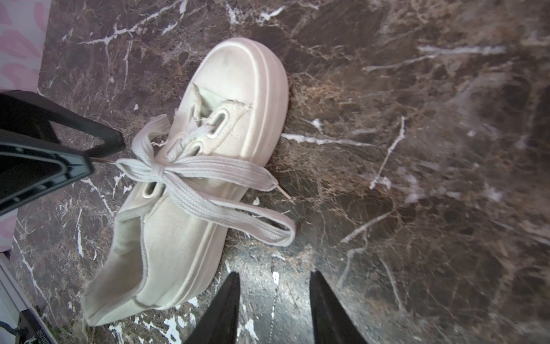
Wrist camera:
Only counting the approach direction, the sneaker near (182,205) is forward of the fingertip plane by 5.4 cm.
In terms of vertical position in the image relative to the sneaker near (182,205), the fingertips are further down.
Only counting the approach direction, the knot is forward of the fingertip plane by 7.2 cm.
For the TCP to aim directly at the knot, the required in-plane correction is 8.7 cm to the left and 2.4 cm up.
